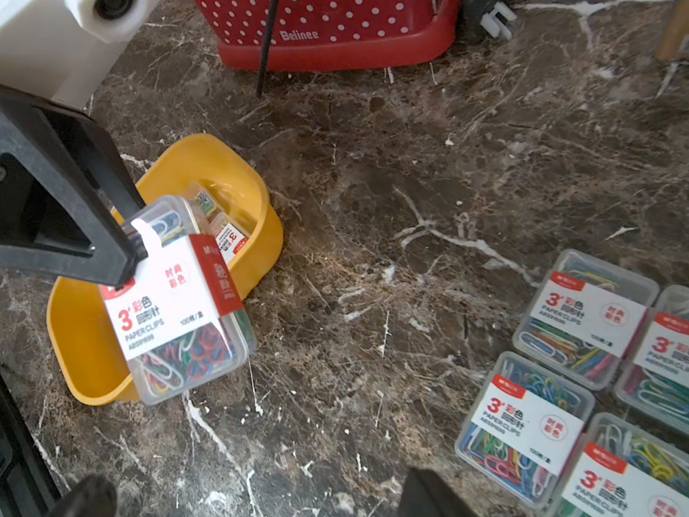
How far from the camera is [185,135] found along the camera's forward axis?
1.624ft

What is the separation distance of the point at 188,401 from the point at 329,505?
5.91 inches

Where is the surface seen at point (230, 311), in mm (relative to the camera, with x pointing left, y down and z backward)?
(46, 19, -155)

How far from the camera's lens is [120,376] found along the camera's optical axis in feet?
1.208

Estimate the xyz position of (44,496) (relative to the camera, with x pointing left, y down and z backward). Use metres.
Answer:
(0.302, 0.225, -0.357)

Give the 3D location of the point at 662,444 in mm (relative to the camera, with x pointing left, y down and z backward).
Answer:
(-161, 91, -255)

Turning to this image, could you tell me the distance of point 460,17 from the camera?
43.0 cm

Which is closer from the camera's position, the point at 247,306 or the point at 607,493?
the point at 607,493

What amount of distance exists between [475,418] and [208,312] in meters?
0.195

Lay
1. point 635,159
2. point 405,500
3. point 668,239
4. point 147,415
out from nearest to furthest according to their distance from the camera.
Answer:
1. point 405,500
2. point 668,239
3. point 635,159
4. point 147,415

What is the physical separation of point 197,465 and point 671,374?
324 mm

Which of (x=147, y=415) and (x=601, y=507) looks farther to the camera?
(x=147, y=415)

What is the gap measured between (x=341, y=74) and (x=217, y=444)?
0.369 meters

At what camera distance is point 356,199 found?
1.271 feet

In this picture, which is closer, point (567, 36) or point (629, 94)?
point (629, 94)

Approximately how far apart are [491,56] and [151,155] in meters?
0.394

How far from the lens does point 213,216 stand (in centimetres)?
40.6

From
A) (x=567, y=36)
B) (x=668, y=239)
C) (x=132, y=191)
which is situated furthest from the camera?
(x=567, y=36)

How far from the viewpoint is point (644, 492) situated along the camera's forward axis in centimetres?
24.5

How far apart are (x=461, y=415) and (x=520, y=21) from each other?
0.325 meters

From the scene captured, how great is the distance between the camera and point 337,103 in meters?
0.438

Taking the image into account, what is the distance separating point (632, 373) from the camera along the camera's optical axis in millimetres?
270

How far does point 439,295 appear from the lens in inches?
13.20
